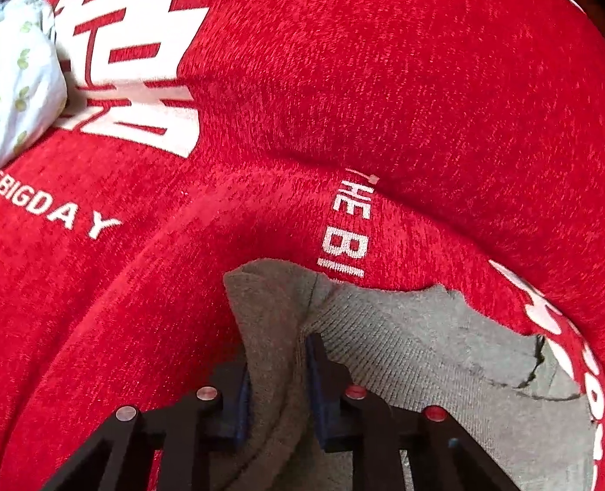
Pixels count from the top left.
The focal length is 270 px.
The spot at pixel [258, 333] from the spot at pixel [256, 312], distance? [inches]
0.3 in
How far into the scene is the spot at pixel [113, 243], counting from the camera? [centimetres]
17.5 cm
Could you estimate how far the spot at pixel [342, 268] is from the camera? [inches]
7.1 in
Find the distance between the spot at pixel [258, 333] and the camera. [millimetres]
102 mm
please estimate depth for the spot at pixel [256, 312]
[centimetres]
10.6 cm
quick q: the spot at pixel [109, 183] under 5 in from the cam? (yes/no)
no
